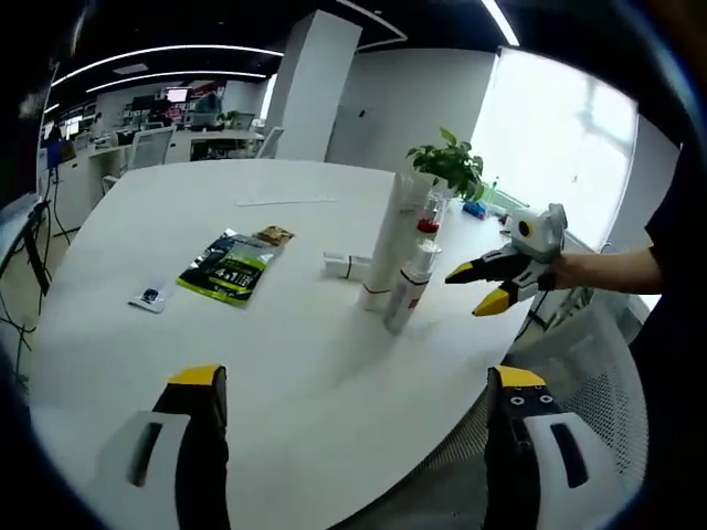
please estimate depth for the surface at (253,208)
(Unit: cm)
That's 50.0 centimetres.
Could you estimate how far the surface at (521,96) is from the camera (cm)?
Approximately 151.5 centimetres.
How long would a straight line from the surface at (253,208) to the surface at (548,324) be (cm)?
Estimated: 261.1 centimetres.
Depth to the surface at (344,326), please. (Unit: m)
Estimated at 0.280 metres.
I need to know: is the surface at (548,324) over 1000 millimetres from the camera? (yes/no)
Yes.
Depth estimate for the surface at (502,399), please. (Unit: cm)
The surface at (502,399) sits about 6.8 centimetres away.
